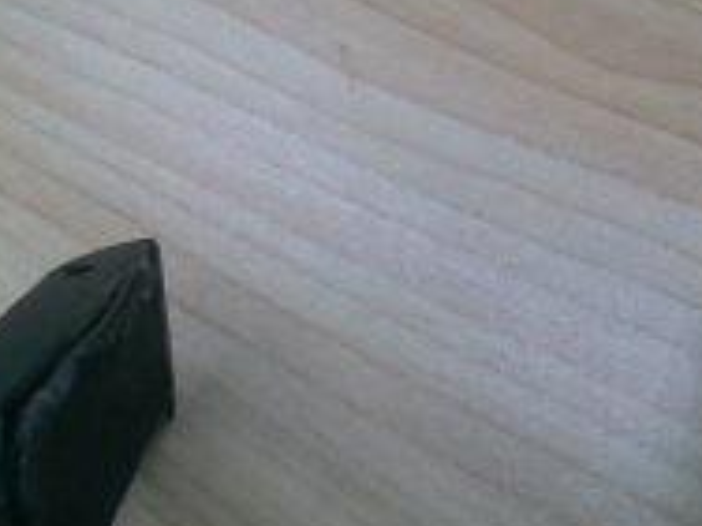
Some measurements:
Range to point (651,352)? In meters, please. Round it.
0.10 m

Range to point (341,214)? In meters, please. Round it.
0.12 m

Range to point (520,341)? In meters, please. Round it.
0.11 m

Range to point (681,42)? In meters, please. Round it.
0.13 m

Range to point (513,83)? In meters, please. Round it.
0.12 m

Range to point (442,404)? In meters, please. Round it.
0.10 m

